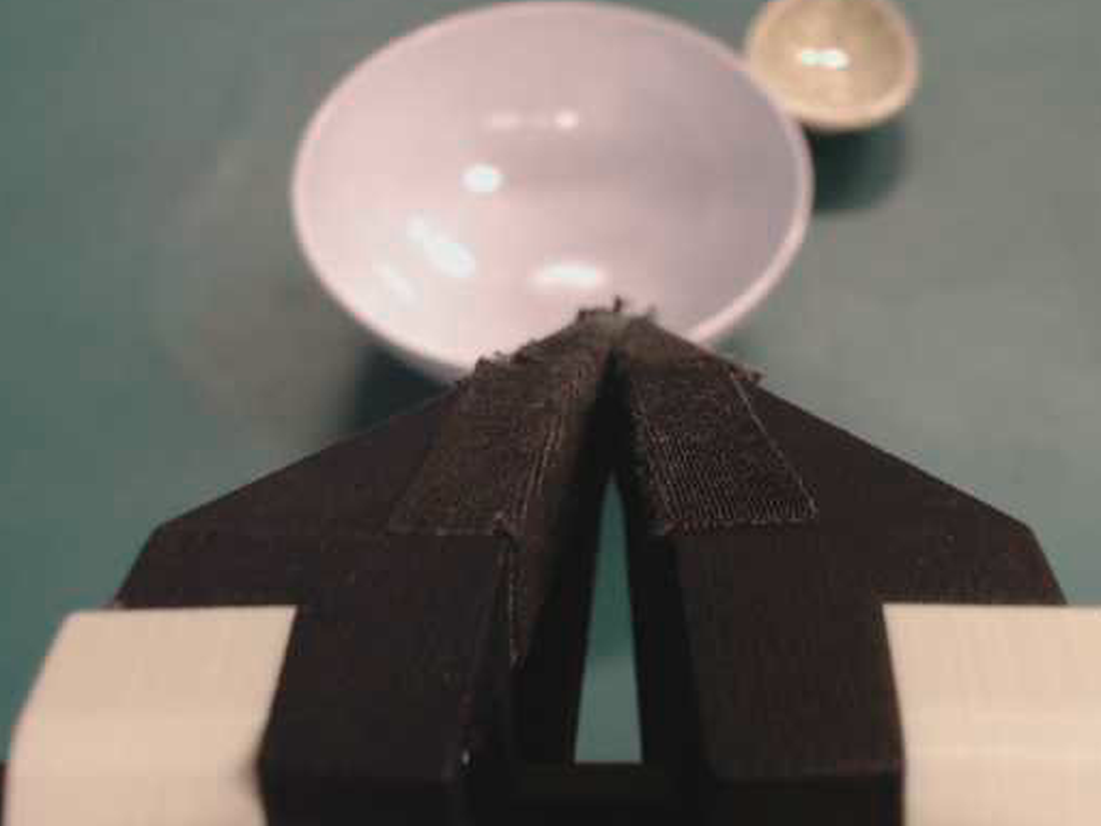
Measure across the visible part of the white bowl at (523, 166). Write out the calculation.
True size ≈ 13.9 cm
Edges: (295, 215), (805, 147)
Size in the image = √((805 - 295)² + (215 - 147)²) = 515 px
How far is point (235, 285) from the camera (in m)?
0.411
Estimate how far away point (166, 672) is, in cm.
6.3
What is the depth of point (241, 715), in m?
0.061
